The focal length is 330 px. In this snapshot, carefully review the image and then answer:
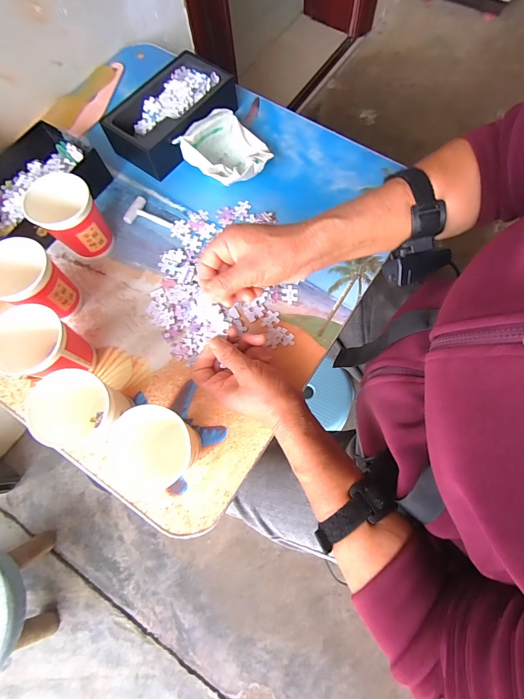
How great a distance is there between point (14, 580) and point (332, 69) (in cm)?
174.5

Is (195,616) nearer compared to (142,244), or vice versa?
(142,244)

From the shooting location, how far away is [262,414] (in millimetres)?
336

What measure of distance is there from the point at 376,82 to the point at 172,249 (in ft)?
4.091

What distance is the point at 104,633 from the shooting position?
0.739 metres

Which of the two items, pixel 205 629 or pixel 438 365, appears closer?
pixel 438 365

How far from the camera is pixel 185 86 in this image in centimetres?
49.2

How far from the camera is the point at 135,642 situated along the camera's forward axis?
73.3 cm

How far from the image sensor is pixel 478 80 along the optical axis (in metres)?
1.148

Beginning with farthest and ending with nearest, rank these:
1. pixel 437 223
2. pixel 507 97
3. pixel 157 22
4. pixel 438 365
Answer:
pixel 507 97 > pixel 157 22 > pixel 437 223 > pixel 438 365

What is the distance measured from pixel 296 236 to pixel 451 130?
1.236 meters

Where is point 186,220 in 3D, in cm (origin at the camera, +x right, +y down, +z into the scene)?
(-10.3, -18.2, 47.2)

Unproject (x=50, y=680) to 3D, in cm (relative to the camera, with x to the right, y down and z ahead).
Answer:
(-43.2, 68.4, 71.0)

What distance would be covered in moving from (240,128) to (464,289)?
40.8cm

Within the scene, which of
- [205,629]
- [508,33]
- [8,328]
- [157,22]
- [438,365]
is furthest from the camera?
[508,33]

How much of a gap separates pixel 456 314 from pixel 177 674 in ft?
3.035

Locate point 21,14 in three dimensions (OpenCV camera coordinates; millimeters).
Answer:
(-315, -444, 462)

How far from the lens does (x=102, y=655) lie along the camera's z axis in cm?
72.3

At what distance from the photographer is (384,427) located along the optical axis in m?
0.312

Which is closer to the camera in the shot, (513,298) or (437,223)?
(513,298)

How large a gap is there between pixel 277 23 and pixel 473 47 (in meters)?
0.746

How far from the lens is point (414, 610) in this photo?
9.57 inches

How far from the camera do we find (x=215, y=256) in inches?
13.27
